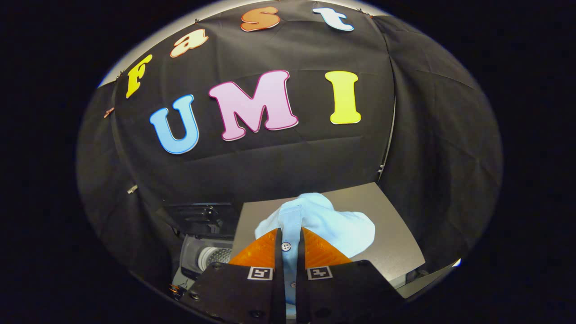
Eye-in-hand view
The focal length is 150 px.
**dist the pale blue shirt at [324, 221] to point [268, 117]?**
They're about 0.570 metres apart.

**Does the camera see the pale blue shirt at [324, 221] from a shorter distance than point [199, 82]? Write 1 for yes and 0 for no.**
1

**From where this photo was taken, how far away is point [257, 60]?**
The camera is 0.450 metres from point [257, 60].

